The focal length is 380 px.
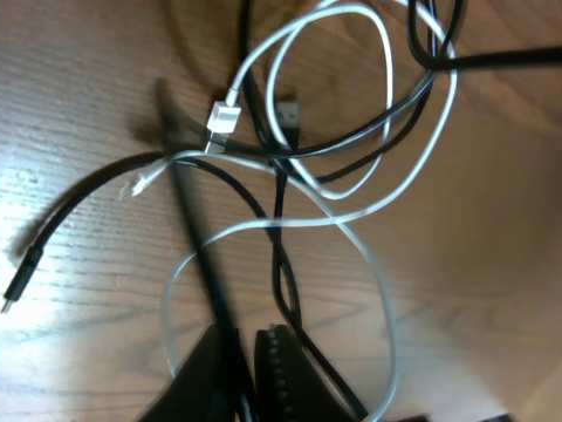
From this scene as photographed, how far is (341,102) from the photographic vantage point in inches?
8.56

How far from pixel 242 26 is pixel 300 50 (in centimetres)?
3.3

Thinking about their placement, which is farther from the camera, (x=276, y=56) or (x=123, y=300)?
(x=123, y=300)

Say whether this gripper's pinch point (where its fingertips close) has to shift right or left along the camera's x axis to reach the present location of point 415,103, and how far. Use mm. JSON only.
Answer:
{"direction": "right", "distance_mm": 92}

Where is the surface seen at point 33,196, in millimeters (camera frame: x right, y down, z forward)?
(-111, -7, 161)

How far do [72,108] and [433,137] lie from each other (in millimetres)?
225

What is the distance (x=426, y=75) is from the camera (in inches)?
9.33

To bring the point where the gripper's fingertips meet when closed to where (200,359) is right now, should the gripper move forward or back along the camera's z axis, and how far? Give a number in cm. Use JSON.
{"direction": "back", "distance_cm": 2.1}

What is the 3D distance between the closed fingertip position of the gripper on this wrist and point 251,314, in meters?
0.181

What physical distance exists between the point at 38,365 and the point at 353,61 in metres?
0.246

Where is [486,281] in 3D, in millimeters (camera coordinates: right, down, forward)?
(219, 76, 426)

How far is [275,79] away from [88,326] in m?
0.172

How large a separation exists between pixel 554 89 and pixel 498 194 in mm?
89

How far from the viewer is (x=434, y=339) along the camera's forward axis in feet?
1.444

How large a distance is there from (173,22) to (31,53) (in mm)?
57

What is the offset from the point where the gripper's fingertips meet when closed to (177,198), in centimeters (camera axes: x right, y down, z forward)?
(-4.6, -4.0, 10.2)

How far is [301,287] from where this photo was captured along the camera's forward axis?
282 millimetres

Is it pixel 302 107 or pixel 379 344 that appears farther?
pixel 379 344

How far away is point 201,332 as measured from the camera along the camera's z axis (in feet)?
0.842

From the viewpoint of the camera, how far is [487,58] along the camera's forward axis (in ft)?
0.837

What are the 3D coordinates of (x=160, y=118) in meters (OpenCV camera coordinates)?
(-0.056, -0.043, 0.173)

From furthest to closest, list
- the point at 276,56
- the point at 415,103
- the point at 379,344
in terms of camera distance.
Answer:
the point at 379,344 > the point at 415,103 > the point at 276,56

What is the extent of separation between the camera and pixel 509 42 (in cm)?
25.9

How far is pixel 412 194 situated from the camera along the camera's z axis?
289mm

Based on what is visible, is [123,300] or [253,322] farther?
[253,322]

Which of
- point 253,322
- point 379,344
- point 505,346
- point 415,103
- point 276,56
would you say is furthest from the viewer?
point 505,346

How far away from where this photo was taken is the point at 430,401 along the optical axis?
536mm
